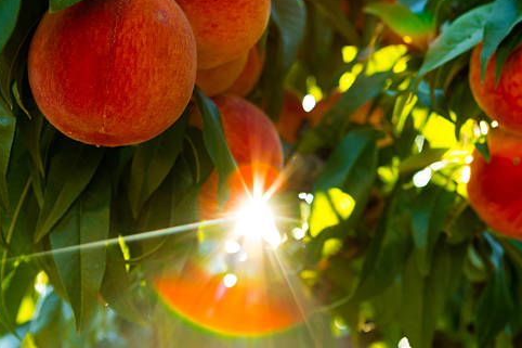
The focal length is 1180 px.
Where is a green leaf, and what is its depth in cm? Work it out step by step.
Location: (83, 246)
Edges: (77, 326), (103, 168)
Size in the image = √((103 − 77)² + (326 − 168)²) = 160 px
True size ≈ 7.6 cm
Depth = focal length × true size ÷ size in the image = 1180 × 7.6 ÷ 160 = 56.0 cm
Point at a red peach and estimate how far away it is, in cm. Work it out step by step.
Location: (115, 65)
Edges: (37, 102), (188, 28)
Size in the image = √((188 − 37)² + (102 − 28)²) = 168 px
True size ≈ 7.4 cm
Depth = focal length × true size ÷ size in the image = 1180 × 7.4 ÷ 168 = 52.0 cm
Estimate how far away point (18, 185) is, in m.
0.584
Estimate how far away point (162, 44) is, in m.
0.522
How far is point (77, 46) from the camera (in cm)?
51.4
